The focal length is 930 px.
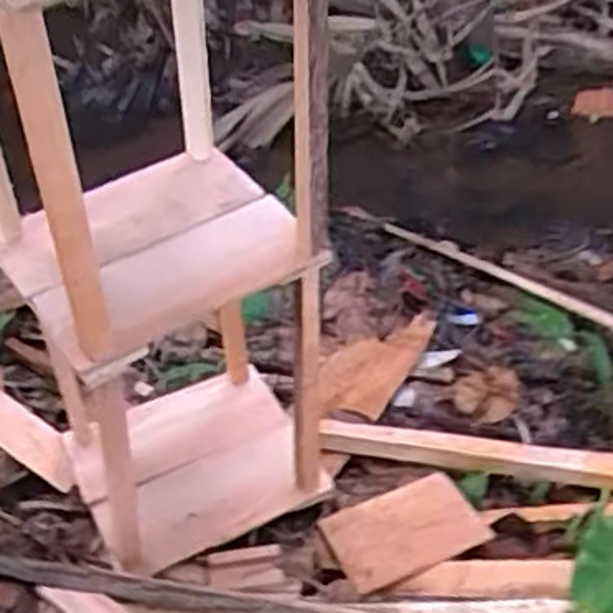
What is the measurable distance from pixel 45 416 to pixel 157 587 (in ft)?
0.97

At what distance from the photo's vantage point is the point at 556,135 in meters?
1.98

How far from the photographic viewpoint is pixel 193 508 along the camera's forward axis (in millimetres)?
1011

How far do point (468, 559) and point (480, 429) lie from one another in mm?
238

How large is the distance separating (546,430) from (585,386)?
3.81 inches

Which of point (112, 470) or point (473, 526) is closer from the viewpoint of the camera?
point (112, 470)

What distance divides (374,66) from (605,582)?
1485 millimetres

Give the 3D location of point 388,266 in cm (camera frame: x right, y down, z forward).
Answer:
(12.0, -6.0, 137.7)

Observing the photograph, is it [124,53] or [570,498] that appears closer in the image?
[570,498]

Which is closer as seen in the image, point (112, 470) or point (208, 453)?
point (112, 470)

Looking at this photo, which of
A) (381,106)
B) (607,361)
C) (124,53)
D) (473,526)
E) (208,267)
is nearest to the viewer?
(208,267)

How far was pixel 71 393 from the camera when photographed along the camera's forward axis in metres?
1.07

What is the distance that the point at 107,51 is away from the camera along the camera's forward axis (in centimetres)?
227.6

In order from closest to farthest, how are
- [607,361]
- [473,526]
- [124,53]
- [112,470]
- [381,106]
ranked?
[112,470]
[473,526]
[607,361]
[381,106]
[124,53]

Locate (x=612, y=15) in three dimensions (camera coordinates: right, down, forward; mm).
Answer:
(661, -629, 1993)

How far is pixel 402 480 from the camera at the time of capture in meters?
1.08

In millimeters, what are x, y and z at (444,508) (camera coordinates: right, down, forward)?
(146, 214, 1008)

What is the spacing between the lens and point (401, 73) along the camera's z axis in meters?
2.12

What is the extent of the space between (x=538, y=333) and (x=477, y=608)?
48.5 cm

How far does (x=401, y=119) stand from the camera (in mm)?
2000

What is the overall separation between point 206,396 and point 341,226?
0.49 meters

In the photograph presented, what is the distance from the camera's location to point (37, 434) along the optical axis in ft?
3.51

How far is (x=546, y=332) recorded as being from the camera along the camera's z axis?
1285 millimetres
